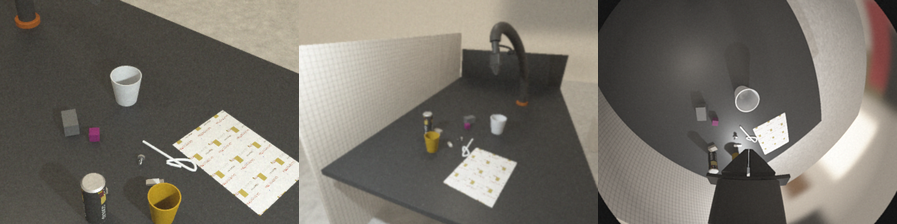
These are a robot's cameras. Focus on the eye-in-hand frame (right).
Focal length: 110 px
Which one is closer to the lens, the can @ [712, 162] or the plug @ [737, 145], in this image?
can
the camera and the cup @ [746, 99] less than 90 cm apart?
Yep.
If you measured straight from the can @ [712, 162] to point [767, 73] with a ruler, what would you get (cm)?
52.8
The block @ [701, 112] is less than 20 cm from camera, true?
Nope.
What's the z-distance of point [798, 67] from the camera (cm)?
46.9
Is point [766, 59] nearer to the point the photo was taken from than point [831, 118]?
Yep.
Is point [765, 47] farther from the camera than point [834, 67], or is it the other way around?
point [834, 67]
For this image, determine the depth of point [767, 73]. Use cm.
44.4
